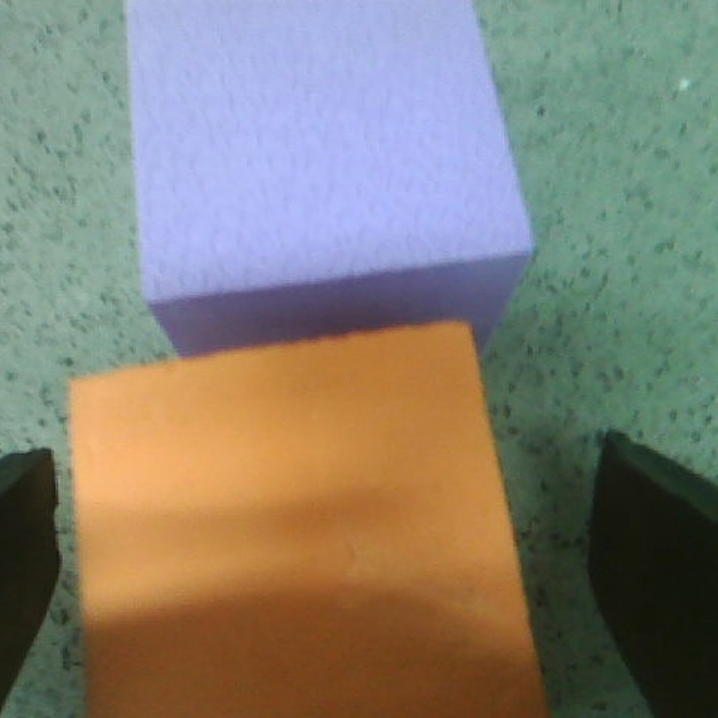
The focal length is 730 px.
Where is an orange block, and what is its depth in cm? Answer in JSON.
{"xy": [296, 542], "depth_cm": 9.9}
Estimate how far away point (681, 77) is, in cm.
19.4
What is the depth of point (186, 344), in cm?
12.9
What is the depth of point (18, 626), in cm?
8.7
